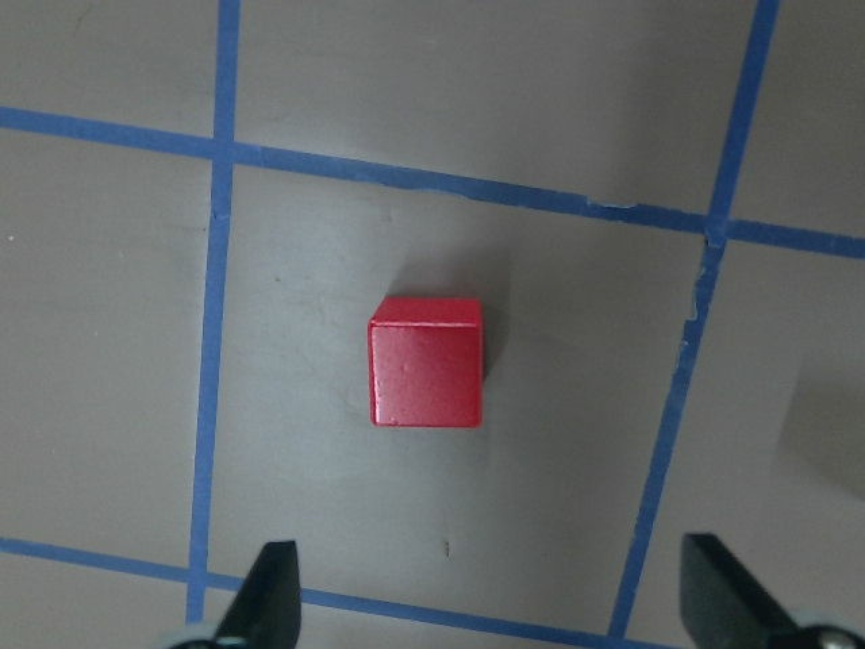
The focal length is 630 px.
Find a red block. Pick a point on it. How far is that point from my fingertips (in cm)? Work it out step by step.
Where the fingertips would meet: pixel (484, 551), depth ≈ 16.0 cm
Red block: pixel (425, 338), depth ≈ 26.5 cm
Forward = object depth - fingertip depth = 26.5 - 16.0 = 10.5 cm
Right of the fingertips ≈ -1.7 cm
Down from the fingertips ≈ -5.3 cm
Distance = √(forward² + right² + down²) = √(10.5² + (-1.7)² + (-5.3)²) = 11.9 cm
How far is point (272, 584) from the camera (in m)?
0.125
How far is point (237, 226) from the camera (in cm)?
30.9
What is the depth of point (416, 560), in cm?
35.1
